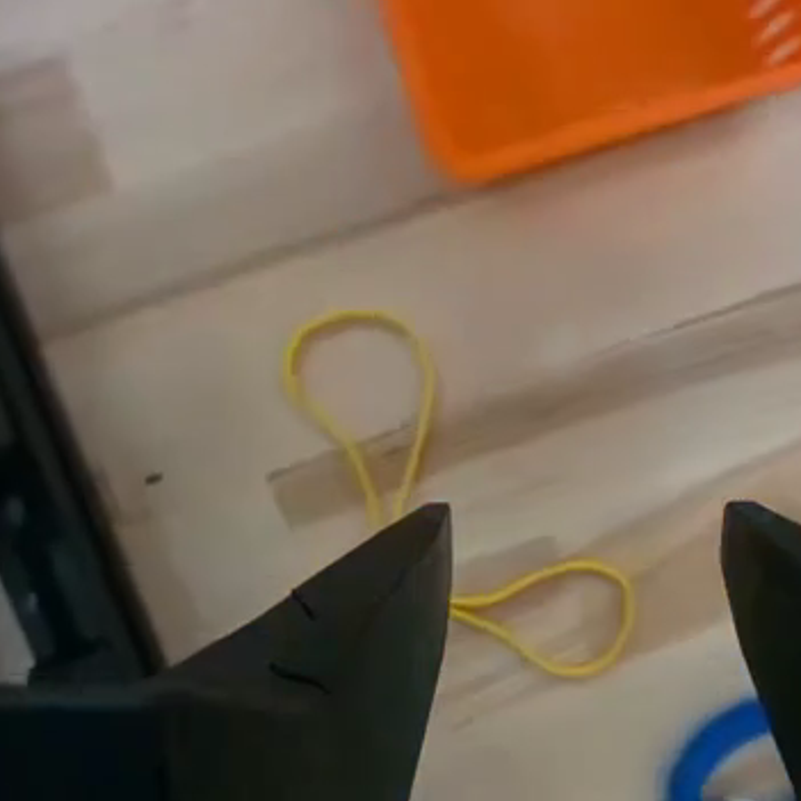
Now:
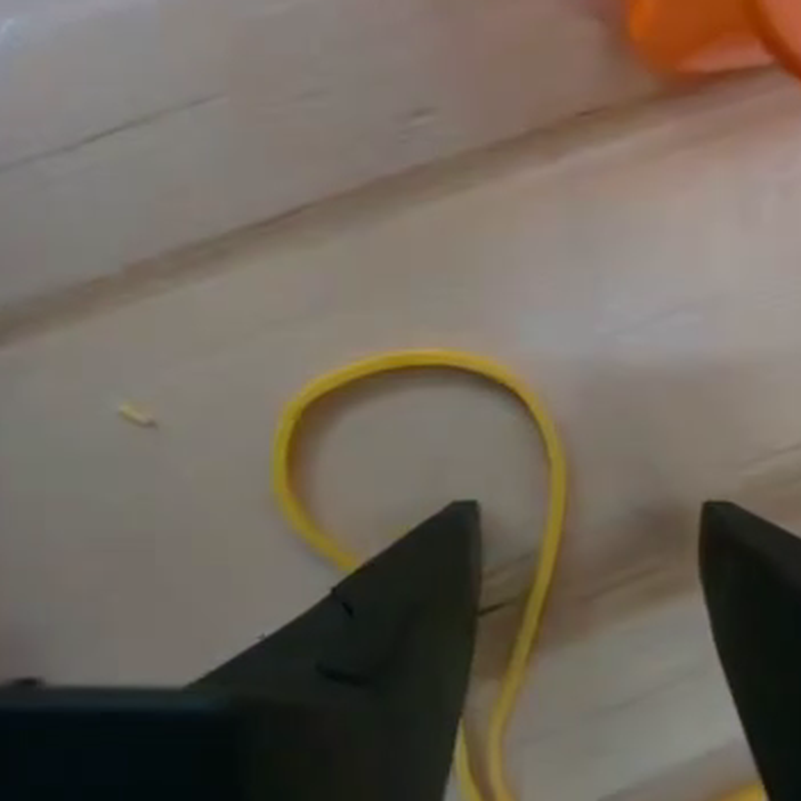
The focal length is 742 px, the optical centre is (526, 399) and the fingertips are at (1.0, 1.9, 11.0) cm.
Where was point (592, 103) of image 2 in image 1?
[427, 194]
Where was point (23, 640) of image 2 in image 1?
[162, 451]
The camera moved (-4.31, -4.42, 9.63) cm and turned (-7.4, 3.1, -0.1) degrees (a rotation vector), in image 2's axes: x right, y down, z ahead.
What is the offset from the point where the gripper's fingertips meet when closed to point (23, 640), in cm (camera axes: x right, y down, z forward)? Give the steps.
In image 1: (162, 451)
Lens distortion: small
Corrected for the turn = (162, 451) rotated by (7.4, -3.1, 0.1) degrees = (111, 354)
Parallax in y = 354 - 640 = -286 px
Pixels from centre = 354 - 399 = -45 px
Depth = (focal length · move down - pixels from centre · move ahead) / parallax = (742 · (-4.42) - (-45) · 9.63) / (-286) = (-3279.64 - (-433.35)) / (-286) = -2846.29 / (-286) = 10.0 cm
Right of the camera ≈ -6.9 cm
Down from the camera ≈ 3.3 cm
Offset = (right, down, depth) - fingertips = (-6.9, 3.3, 10.0) - (1.0, 1.9, 11.0) = (-7.9, 1.4, -1.0) cm
If I closed now, would that point be between the fingertips? no
